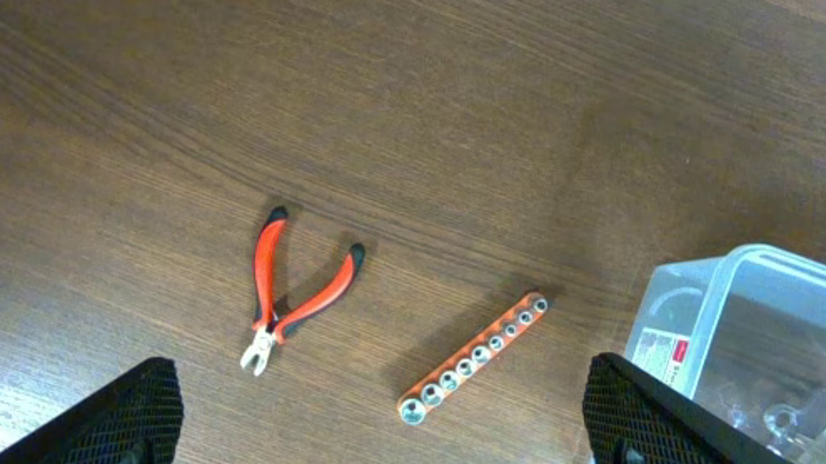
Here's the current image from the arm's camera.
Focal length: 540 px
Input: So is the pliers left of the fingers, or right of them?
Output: Left
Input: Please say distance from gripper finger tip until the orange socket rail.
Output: 11.2 in
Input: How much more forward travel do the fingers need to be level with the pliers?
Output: 8.4 in
